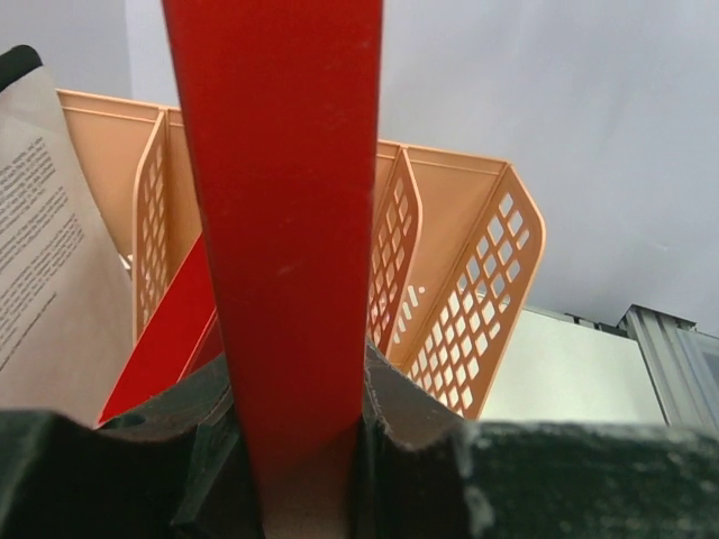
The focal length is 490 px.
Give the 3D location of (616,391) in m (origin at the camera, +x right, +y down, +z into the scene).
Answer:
(0.312, 0.149, 0.609)

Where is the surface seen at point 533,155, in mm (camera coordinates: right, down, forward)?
(209, -138, 604)

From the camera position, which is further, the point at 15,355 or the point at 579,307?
the point at 579,307

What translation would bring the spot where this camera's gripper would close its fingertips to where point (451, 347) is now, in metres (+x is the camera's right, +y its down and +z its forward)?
(0.093, 0.048, 0.272)

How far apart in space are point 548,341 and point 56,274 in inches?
22.24

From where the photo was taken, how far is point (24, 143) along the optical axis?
0.268 m

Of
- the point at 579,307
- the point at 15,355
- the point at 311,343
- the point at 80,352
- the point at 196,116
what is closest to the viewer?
the point at 196,116

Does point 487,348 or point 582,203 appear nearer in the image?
point 487,348

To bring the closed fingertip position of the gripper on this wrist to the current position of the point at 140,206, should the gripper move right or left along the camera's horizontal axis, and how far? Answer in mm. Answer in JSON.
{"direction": "left", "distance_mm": 115}

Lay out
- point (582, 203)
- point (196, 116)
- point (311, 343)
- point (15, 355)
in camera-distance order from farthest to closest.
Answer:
point (582, 203)
point (15, 355)
point (311, 343)
point (196, 116)

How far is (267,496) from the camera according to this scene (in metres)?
0.094

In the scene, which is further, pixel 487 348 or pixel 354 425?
pixel 487 348

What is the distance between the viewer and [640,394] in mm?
615

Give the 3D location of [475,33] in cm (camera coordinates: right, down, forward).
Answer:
(12.2, -25.1, 52.5)

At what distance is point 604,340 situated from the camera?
2.209 ft

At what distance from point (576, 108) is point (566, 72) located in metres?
0.044

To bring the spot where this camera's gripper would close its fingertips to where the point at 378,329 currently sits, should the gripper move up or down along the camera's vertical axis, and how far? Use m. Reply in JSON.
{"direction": "down", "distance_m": 0.024}

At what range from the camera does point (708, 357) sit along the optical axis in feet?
2.283

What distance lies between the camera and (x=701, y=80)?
532mm

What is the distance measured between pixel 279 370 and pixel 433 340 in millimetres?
395

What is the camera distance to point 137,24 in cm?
55.5

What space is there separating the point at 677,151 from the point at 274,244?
0.655 metres

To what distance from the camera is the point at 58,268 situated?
0.309 m

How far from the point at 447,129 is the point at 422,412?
55.8 centimetres

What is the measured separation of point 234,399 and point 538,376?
0.577 meters

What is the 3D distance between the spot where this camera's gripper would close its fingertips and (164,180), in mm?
238

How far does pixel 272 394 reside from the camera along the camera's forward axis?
7.7 cm
